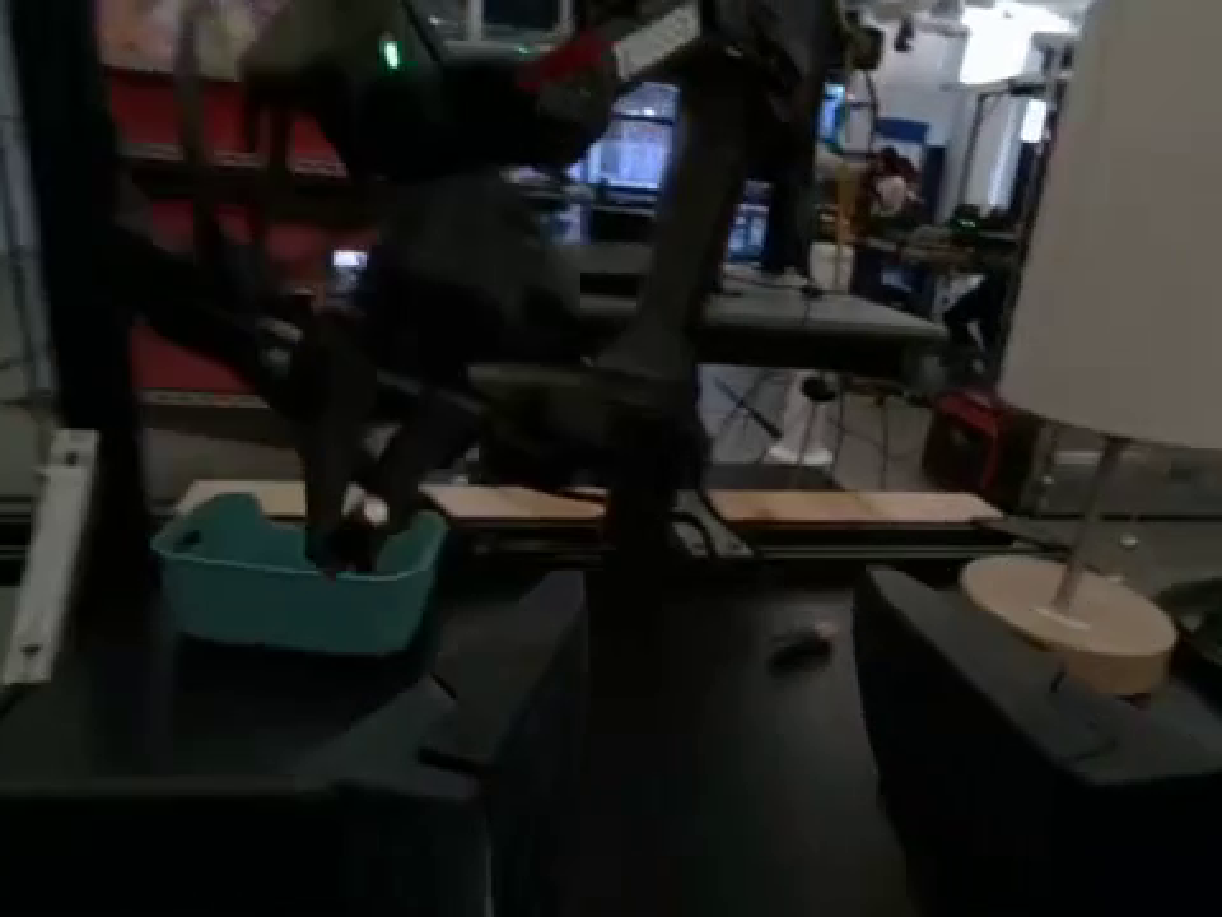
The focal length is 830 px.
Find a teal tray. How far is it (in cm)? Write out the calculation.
Position in the image: (250, 597)
Opposite edges: (164, 563), (430, 588)
Size in the image = sqrt((430 - 164)**2 + (588 - 563)**2) = 267 px
True size ~ 14.5 cm
Distance from the camera = focal length * true size / size in the image = 830 * 14.5 / 267 = 45.1 cm
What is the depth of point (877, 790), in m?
0.427
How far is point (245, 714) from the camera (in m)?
0.433
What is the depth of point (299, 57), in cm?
30.6
